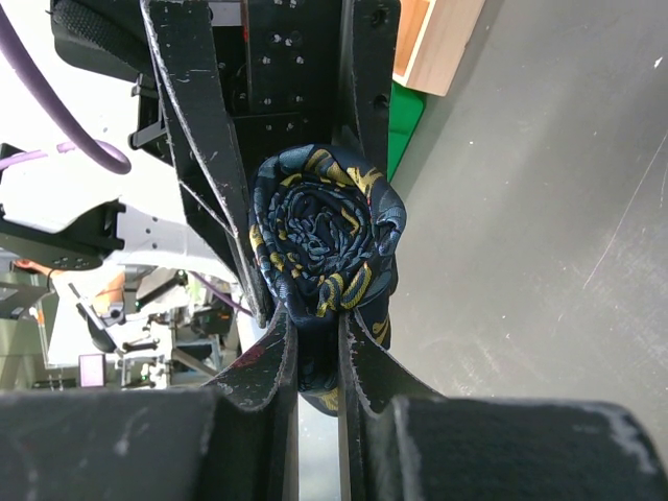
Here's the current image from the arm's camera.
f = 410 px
<question>If the jaws kept going straight ahead, would they pass within 1 centimetre of the fabric located at [328, 216]? Answer in JSON.</question>
<answer>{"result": false}</answer>
<question>Does the TCP fall short of the fabric located at [328, 216] after 5.7 centimetres along its heading? Answer in JSON.</question>
<answer>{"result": false}</answer>
